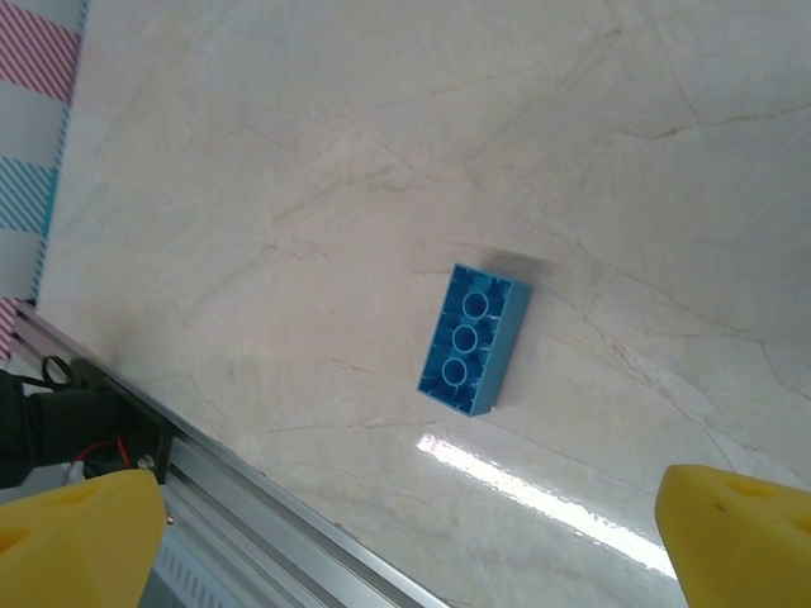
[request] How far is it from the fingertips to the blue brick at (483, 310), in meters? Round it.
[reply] 0.15
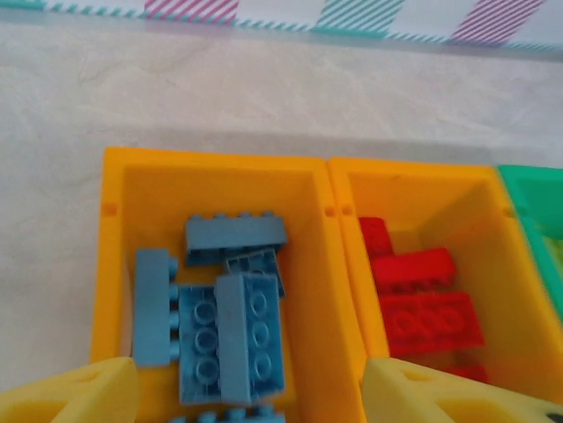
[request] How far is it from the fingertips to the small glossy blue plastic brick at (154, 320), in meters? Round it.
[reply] 0.12
